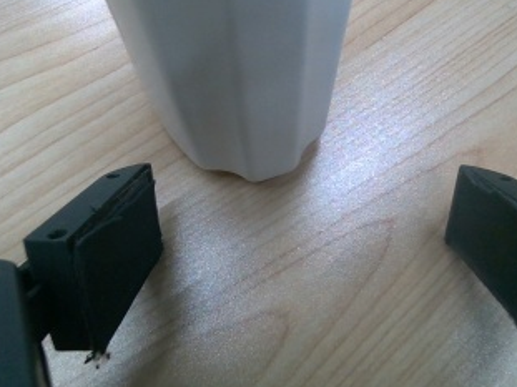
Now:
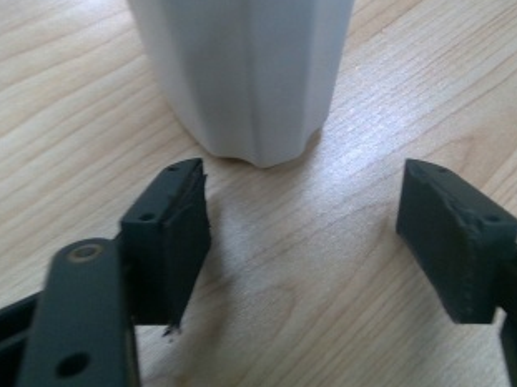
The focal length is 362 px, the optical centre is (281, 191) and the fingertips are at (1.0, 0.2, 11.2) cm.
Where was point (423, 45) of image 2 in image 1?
[425, 53]
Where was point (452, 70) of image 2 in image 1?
[457, 79]
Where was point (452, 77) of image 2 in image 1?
[458, 86]
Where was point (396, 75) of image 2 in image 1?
[398, 84]
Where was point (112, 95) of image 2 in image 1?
[97, 104]
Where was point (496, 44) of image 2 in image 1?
[502, 52]
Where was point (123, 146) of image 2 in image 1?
[106, 158]
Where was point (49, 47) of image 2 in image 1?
[33, 54]
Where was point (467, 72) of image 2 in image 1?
[473, 81]
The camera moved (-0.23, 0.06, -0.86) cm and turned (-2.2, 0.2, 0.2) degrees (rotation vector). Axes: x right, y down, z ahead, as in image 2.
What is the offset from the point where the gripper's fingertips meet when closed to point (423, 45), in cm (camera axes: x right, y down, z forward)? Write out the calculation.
Same point in image 1: (425, 53)
Lens distortion: small
With the camera's turn undone = (425, 53) rotated by (2.2, -0.2, -0.2) degrees = (425, 37)
Parallax in y = 37 - 45 = -8 px, too small to triangulate
Depth ~ 14.0 cm
Right of the camera = (x - centre x) * depth / focal length = (423 - 281) * 14.0 / 362 = 5.5 cm
Down from the camera = (y - centre y) * depth / focal length = (45 - 191) * 14.0 / 362 = -5.6 cm
Offset = (right, down, depth) - fingertips = (5.5, -5.6, 14.0) - (1.0, 0.2, 11.2) = (4.5, -5.8, 2.8) cm
Is that point where the fingertips would close? no
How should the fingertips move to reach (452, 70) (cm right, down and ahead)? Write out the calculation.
Same point in image 1: (457, 79)
Lens distortion: small
With the camera's turn undone = (457, 79) rotated by (2.2, -0.2, -0.2) degrees = (457, 63)
Parallax in y = 63 - 70 = -7 px, too small to triangulate
Depth ~ 13.5 cm
Right of the camera = (x - centre x) * depth / focal length = (452 - 281) * 13.5 / 362 = 6.4 cm
Down from the camera = (y - centre y) * depth / focal length = (70 - 191) * 13.5 / 362 = -4.5 cm
Offset = (right, down, depth) - fingertips = (6.4, -4.5, 13.5) - (1.0, 0.2, 11.2) = (5.4, -4.7, 2.3) cm
Is that point where the fingertips would close? no
